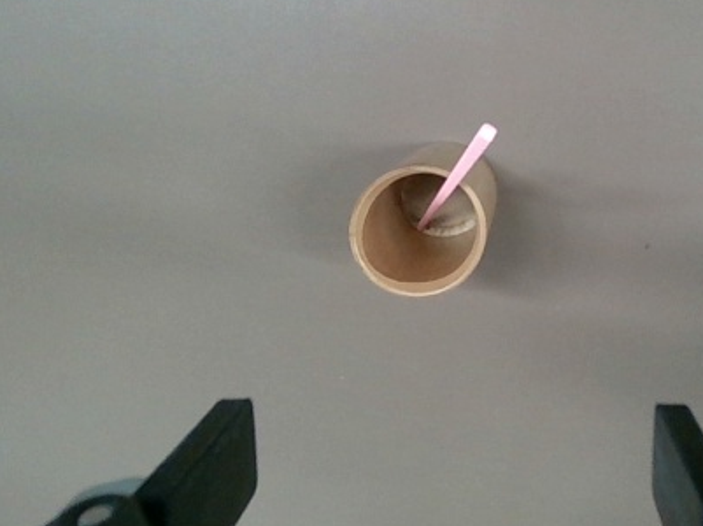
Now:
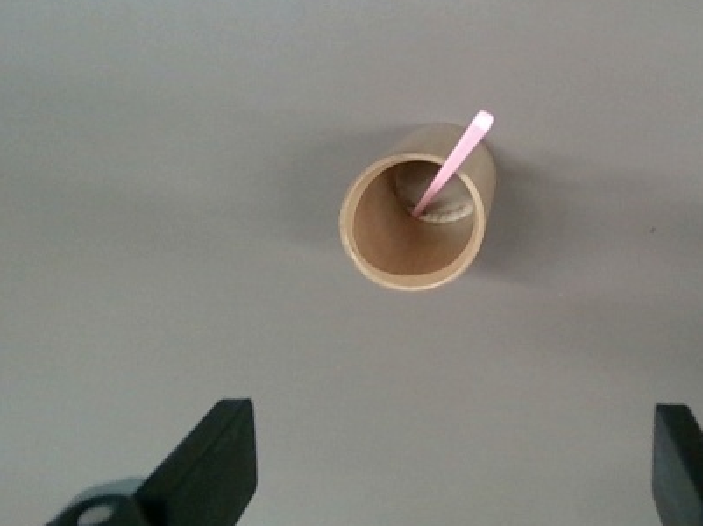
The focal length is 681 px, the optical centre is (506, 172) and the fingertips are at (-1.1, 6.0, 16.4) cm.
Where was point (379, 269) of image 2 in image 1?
[385, 275]
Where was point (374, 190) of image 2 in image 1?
[381, 202]
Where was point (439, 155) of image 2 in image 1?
[444, 168]
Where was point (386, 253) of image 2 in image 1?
[392, 261]
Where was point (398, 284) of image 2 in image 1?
[403, 290]
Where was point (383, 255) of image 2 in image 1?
[388, 262]
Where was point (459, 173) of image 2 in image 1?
[463, 185]
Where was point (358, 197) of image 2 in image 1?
[367, 206]
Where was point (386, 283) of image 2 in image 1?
[391, 288]
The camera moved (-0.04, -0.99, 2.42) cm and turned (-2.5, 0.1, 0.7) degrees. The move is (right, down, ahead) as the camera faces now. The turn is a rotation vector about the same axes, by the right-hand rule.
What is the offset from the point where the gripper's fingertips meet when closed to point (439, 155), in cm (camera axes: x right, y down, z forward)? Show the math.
In image 1: (444, 168)
Lens distortion: small
Without the rotation = (444, 168) rotated by (2.5, -0.1, -0.7) degrees = (443, 139)
Parallax in y = 139 - 155 = -16 px
Pixels from centre = 139 - 172 = -33 px
Depth = (focal length × move down - pixels from centre × move ahead) / parallax = (681 × (-0.99) - (-33) × 2.42) / (-16) = (-674.19 - (-79.86)) / (-16) = -594.33 / (-16) = 37.1 cm
Right of the camera = (x - centre x) × depth / focal length = (439 - 506) × 37.1 / 681 = -3.7 cm
Down from the camera = (y - centre y) × depth / focal length = (155 - 172) × 37.1 / 681 = -0.9 cm
From the fingertips = (right, down, depth) - fingertips = (-3.7, -0.9, 37.1) - (-1.1, 6.0, 16.4) = (-2.6, -6.9, 20.7) cm
Between the fingers? no
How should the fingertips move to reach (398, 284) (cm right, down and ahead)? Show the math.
In image 1: (403, 290)
Lens distortion: small
Without the rotation = (403, 290) rotated by (2.5, -0.1, -0.7) degrees = (404, 261)
Parallax in y = 261 - 284 = -23 px
Pixels from centre = 261 - 172 = 89 px
Depth = (focal length × move down - pixels from centre × move ahead) / parallax = (681 × (-0.99) - 89 × 2.42) / (-23) = (-674.19 - 215.38) / (-23) = -889.57 / (-23) = 38.7 cm
Right of the camera = (x - centre x) × depth / focal length = (398 - 506) × 38.7 / 681 = -6.1 cm
Down from the camera = (y - centre y) × depth / focal length = (284 - 172) × 38.7 / 681 = 6.4 cm
From the fingertips = (right, down, depth) - fingertips = (-6.1, 6.4, 38.7) - (-1.1, 6.0, 16.4) = (-5.0, 0.4, 22.3) cm
Between the fingers? no
